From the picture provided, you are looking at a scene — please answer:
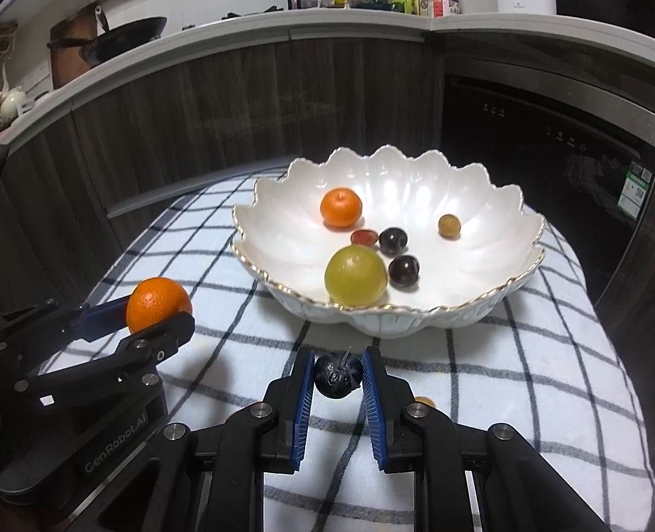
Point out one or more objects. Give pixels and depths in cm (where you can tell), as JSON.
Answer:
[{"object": "dark grape", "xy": [337, 375], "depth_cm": 10.6}, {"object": "tan berry", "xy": [449, 224], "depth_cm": 28.3}, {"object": "red grape", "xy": [364, 236], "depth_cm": 28.2}, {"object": "yellow-green round fruit", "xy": [356, 275], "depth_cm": 20.6}, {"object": "small tan fruit", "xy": [424, 401]}]

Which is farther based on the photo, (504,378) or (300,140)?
(300,140)

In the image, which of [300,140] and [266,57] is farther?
[300,140]

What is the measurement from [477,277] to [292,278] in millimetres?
167

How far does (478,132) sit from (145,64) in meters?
0.818

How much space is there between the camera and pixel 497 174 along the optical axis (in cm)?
56.7

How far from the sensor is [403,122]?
73.1cm

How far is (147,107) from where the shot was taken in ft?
1.733

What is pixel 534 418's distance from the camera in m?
0.138

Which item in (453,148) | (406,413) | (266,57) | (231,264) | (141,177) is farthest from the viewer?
(453,148)

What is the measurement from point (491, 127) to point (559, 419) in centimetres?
62.3

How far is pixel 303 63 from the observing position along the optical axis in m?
0.575

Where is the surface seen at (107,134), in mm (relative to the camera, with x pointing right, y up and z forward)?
(-562, 341, 525)

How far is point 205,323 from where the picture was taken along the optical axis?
0.238m

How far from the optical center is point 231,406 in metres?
0.176

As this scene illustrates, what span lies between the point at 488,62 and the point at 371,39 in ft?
0.965

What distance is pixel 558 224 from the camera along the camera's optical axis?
42.8cm

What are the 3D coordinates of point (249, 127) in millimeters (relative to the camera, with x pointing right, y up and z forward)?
(-195, 346, 648)
